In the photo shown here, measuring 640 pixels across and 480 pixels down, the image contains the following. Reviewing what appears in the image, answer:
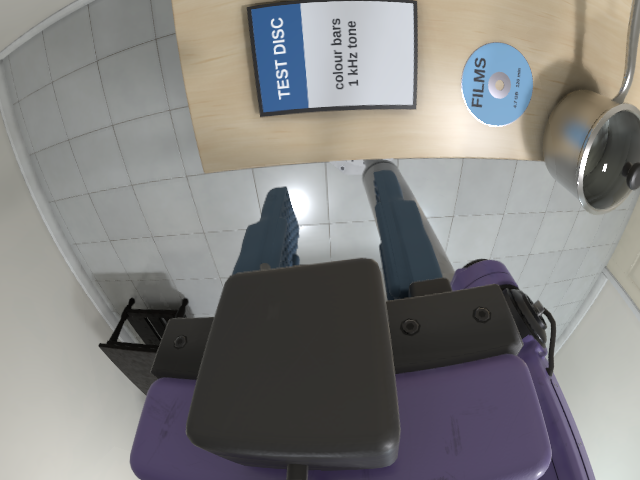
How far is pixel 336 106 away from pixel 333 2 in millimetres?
125

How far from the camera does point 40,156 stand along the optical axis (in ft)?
3.90

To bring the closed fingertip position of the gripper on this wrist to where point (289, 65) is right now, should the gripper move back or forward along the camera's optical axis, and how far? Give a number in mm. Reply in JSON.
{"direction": "forward", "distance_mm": 148}

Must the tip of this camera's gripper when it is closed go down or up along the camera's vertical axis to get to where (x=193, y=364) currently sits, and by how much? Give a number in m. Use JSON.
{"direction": "down", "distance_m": 0.052}

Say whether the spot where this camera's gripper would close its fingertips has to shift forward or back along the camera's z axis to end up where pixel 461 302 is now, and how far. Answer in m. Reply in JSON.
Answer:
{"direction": "back", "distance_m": 0.089}

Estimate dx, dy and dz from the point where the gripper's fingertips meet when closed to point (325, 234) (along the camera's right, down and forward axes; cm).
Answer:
(2.1, -0.8, 141.5)

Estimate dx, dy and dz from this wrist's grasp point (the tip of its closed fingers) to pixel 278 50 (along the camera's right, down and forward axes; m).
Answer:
(-0.054, -0.192, 0.137)

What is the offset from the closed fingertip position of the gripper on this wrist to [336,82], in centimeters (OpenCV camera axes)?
(1.2, -16.1, 16.2)

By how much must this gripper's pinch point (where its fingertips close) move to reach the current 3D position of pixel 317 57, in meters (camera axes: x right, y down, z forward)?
(-0.010, -0.184, 0.143)

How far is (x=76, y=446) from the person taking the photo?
1224mm

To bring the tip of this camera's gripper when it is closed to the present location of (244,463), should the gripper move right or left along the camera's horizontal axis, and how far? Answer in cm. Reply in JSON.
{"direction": "left", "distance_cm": 2.1}

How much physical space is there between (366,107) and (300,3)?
0.479 feet

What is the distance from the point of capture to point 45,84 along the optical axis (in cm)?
96.2

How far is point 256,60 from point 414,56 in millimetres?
181

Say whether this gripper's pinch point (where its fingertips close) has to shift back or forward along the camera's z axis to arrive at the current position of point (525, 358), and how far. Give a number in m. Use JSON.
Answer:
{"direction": "forward", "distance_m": 0.066}

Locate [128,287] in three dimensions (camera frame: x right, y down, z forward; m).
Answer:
(-1.318, 0.327, 1.799)

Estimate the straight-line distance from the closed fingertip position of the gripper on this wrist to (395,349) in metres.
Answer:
0.10

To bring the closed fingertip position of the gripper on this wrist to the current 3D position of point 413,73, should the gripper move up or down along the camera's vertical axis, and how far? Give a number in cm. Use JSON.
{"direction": "up", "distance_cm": 17.5}

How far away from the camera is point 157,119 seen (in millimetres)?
1169

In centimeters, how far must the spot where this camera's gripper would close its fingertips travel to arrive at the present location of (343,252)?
149.7
